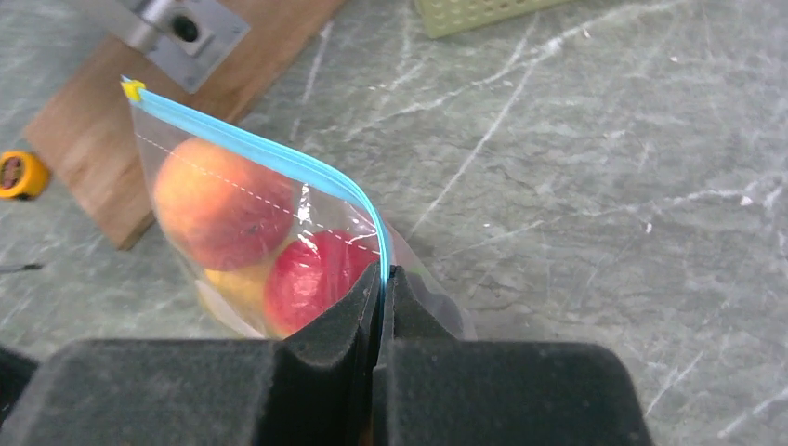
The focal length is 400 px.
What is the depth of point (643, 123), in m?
0.34
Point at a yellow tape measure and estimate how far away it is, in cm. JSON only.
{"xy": [23, 169], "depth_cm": 45.8}
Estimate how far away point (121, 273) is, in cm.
42.3
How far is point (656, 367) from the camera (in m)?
0.30
